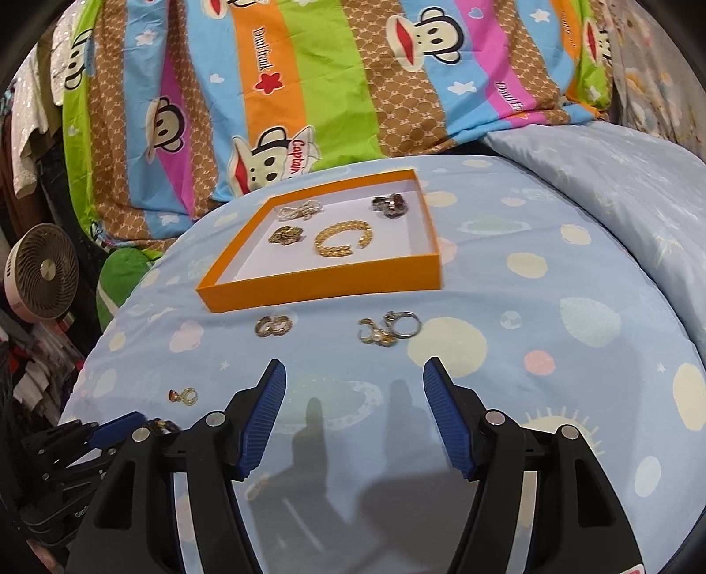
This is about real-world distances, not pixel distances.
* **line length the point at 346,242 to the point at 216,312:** 14.5 centimeters
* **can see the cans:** 0
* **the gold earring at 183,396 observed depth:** 17.1 centimeters
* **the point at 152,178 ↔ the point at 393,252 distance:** 67.7 centimeters
